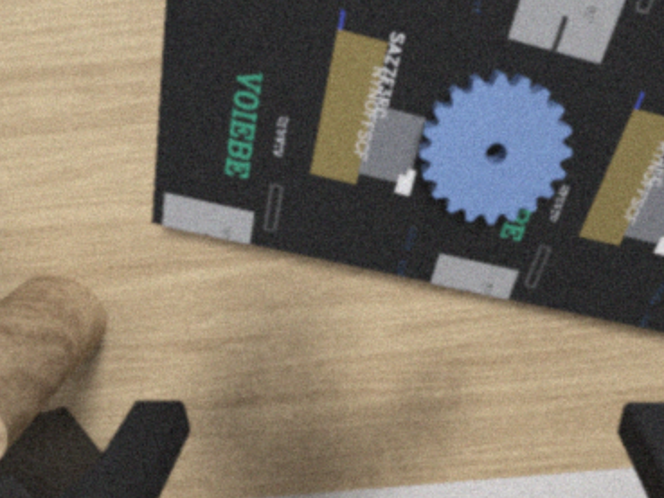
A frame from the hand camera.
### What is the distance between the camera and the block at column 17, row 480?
24.4 cm.

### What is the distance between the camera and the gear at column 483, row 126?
17.2 cm.

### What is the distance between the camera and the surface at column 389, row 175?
19.3 cm.

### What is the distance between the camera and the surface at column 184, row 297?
24.6 cm.

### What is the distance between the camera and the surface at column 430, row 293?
23.3 cm.

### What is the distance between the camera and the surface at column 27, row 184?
22.9 cm.

